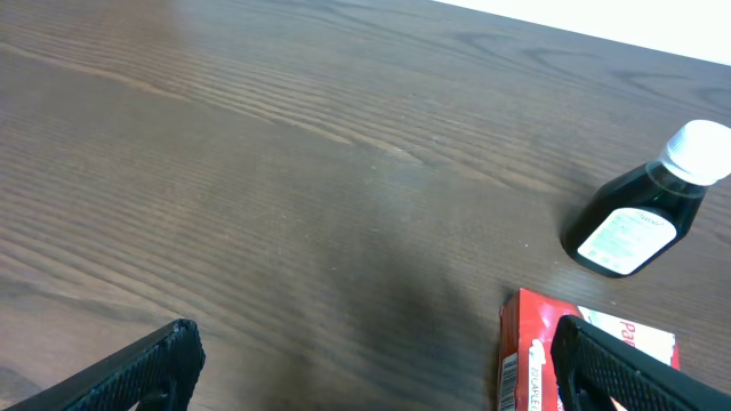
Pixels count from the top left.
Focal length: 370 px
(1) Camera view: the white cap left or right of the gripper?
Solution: Right.
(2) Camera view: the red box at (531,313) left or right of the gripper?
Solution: Right.
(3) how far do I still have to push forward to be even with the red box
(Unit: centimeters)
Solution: 8.7cm.
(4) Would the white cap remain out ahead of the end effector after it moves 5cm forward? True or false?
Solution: True.
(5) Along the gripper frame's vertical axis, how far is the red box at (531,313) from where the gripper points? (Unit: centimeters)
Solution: 7.2cm down.
